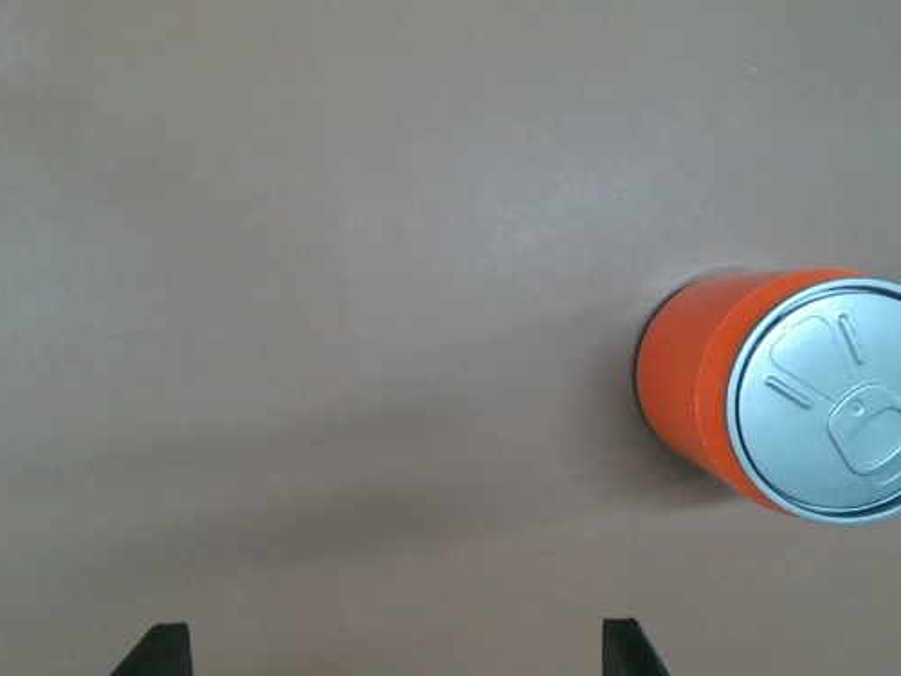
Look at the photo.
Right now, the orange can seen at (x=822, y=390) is 40 cm from the gripper tips.
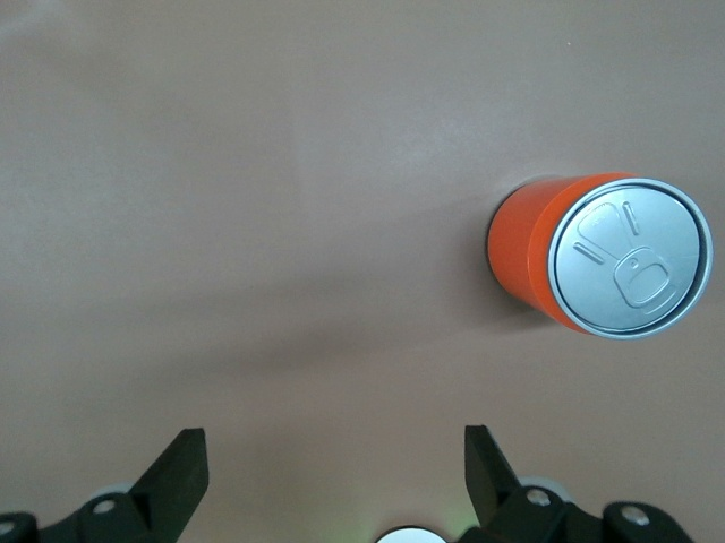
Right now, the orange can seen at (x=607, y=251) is 39 cm from the gripper tips.
